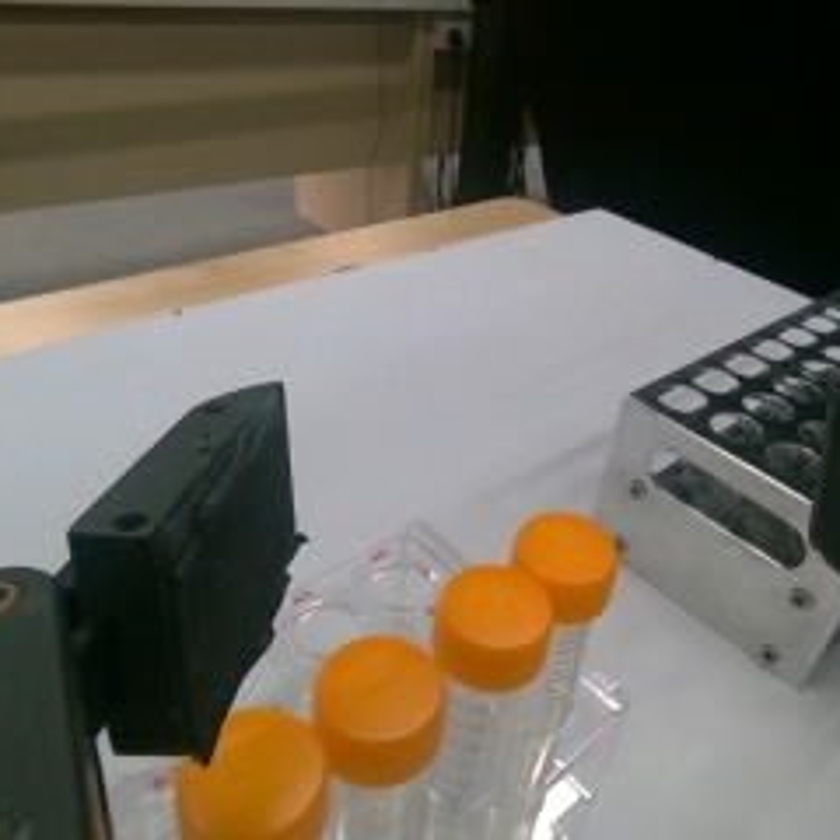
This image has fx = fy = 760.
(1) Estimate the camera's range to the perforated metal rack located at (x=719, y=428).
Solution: 27.5 cm.
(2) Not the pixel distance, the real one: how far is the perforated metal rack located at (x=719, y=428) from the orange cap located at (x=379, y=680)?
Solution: It comes to 19.2 cm.
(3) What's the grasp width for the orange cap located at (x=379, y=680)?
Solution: Around 1.9 cm, I'd say.
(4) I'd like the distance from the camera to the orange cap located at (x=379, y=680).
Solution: Approximately 11.7 cm.
